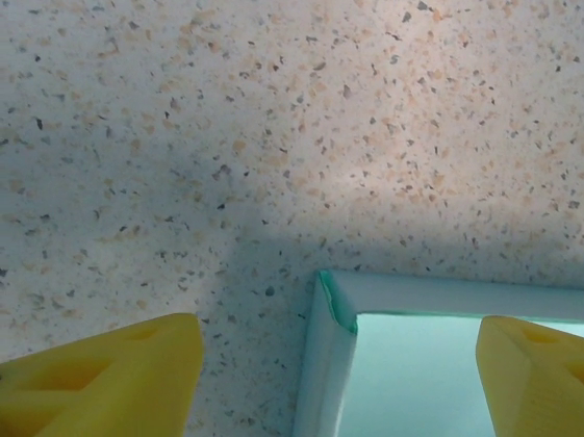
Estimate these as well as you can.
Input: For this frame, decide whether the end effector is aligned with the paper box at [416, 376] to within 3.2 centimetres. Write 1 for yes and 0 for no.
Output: 0
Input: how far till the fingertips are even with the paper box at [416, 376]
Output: roughly 3.6 centimetres
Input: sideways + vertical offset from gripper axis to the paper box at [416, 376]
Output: right by 3.0 centimetres and down by 5.9 centimetres
